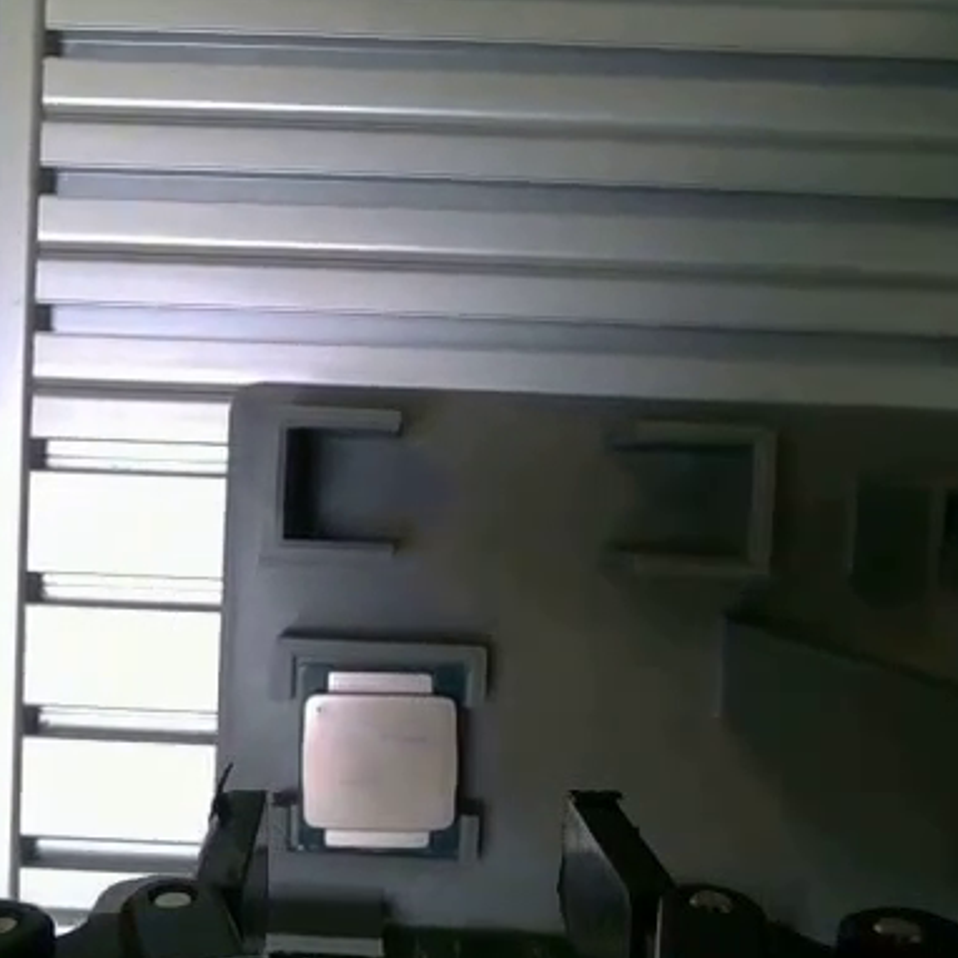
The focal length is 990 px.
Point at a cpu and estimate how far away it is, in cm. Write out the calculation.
Location: (377, 766)
Edges: (378, 673), (378, 851)
Apparent size = 851 - 673 = 178 px
Actual size ≈ 5.0 cm
Distance = focal length · actual size / apparent size = 990 · 5.0 / 178 = 27.8 cm
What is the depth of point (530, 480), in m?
0.282
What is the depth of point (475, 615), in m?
0.283
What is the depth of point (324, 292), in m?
0.288
